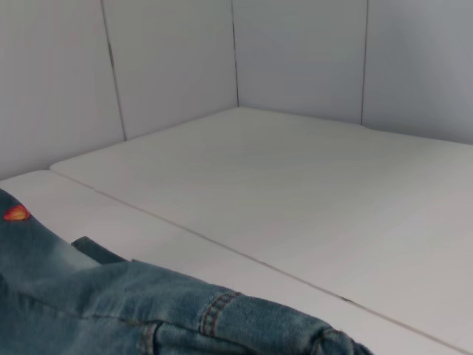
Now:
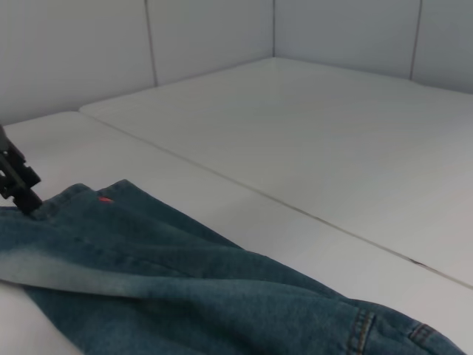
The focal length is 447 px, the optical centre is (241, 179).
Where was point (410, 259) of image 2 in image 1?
[341, 297]
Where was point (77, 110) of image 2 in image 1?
[48, 168]
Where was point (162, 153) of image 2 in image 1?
[125, 207]
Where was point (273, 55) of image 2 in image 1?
[238, 105]
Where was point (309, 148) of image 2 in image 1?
[262, 195]
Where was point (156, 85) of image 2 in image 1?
[125, 139]
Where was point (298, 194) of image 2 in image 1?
[248, 240]
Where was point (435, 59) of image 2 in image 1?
[381, 105]
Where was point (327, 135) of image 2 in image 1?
[280, 182]
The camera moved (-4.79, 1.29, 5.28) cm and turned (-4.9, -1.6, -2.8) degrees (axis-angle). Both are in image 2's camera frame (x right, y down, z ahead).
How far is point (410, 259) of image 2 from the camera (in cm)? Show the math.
In image 1: (341, 297)
Lens distortion: small
Without the rotation = (341, 297) rotated by (4.9, 1.6, 2.8) degrees = (347, 262)
Disparity in x = 347 − 410 = -63 px
Pixels from centre = 347 − 241 = 106 px
Depth = (focal length × move right − pixels from centre × move ahead) ÷ disparity = (447 × (-4.79) − 106 × 5.28) ÷ (-63) = (-2141.13 − 559.68) ÷ (-63) = -2700.81 ÷ (-63) = 42.9 cm
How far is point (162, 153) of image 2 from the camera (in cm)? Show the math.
In image 1: (125, 207)
Lens distortion: small
Without the rotation = (125, 207) rotated by (4.9, 1.6, 2.8) degrees = (138, 163)
Disparity in x = 138 − 162 = -24 px
Pixels from centre = 138 − 241 = -103 px
Depth = (focal length × move right − pixels from centre × move ahead) ÷ disparity = (447 × (-4.79) − (-103) × 5.28) ÷ (-24) = (-2141.13 − (-543.84)) ÷ (-24) = -1597.29 ÷ (-24) = 66.6 cm
